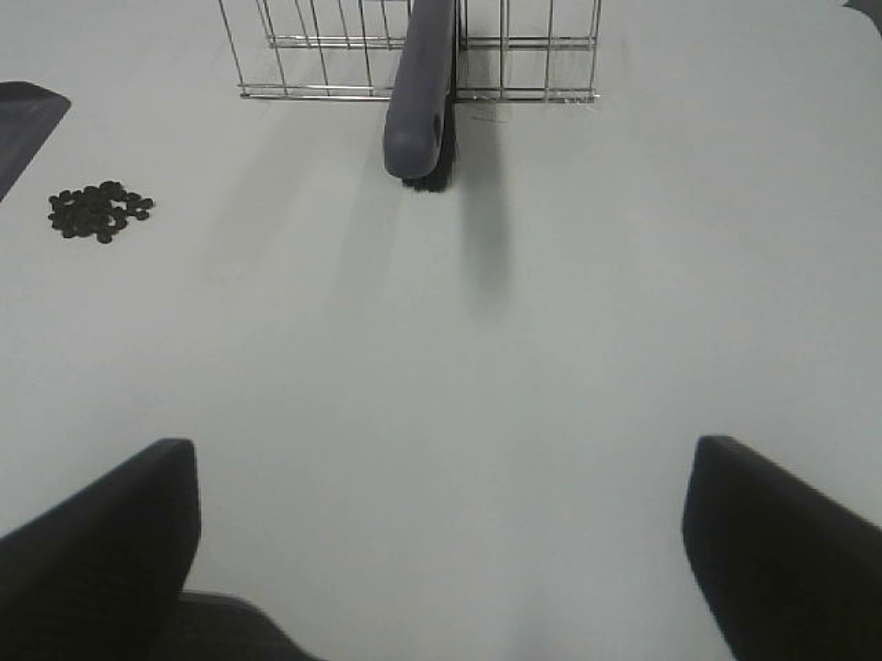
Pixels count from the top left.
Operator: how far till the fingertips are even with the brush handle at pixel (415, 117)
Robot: 248 mm.
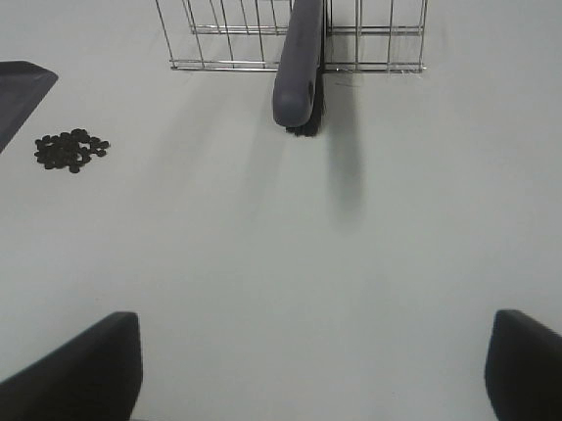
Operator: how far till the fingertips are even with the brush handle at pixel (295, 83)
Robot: 247 mm.
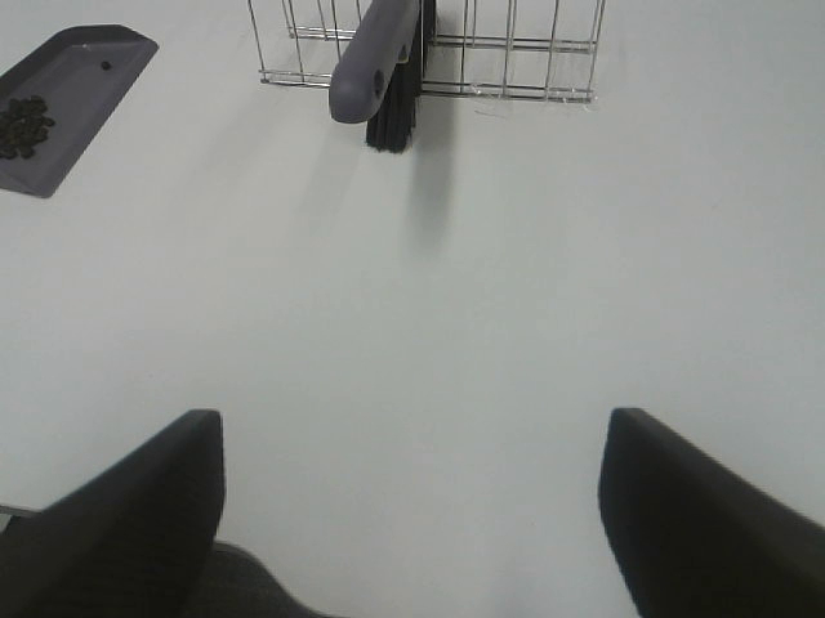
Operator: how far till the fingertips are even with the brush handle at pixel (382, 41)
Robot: 317 mm.
